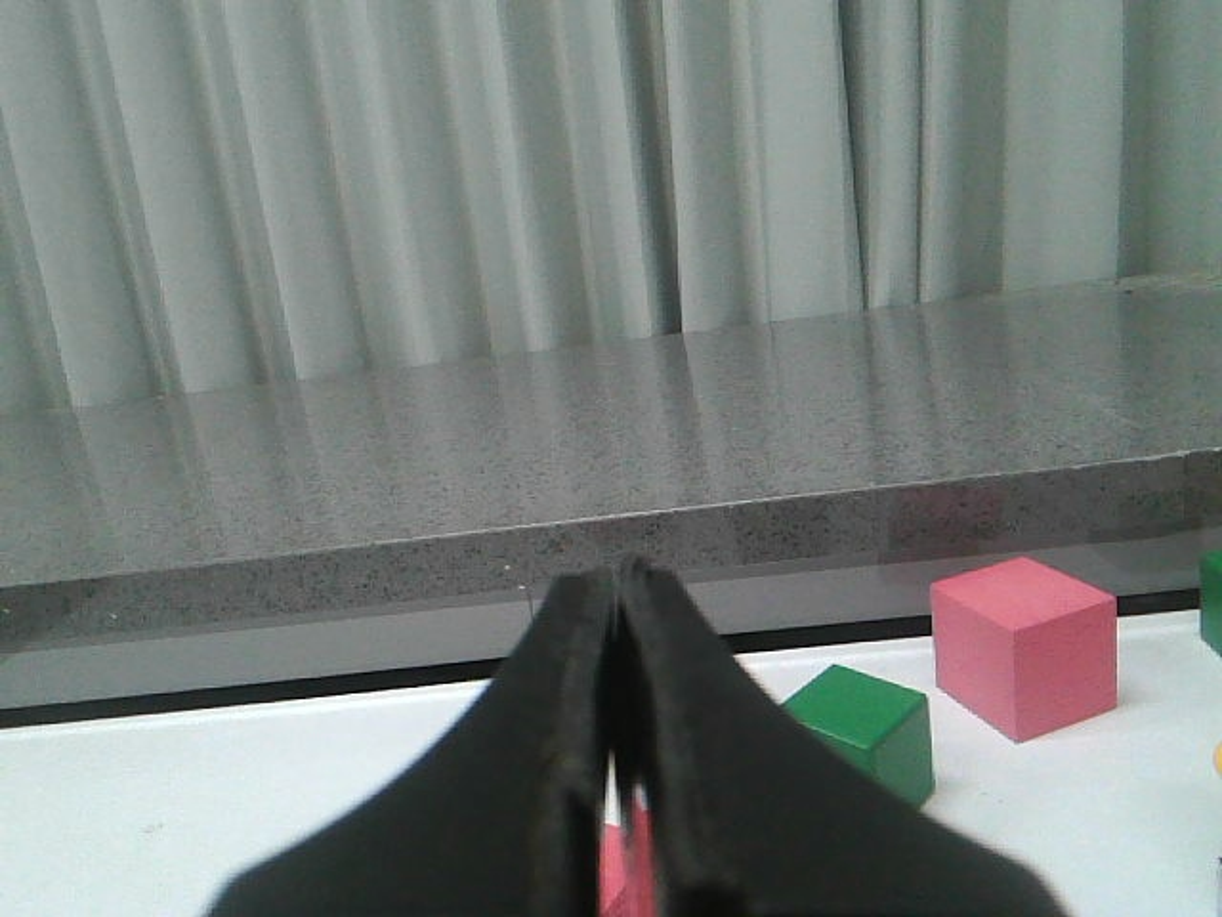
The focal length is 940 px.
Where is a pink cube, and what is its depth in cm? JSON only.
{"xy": [1024, 635], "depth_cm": 43.4}
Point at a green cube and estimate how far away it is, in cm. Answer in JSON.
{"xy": [871, 721], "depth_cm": 39.7}
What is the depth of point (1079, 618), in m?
0.441
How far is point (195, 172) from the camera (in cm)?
113.5
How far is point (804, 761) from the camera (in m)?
0.071
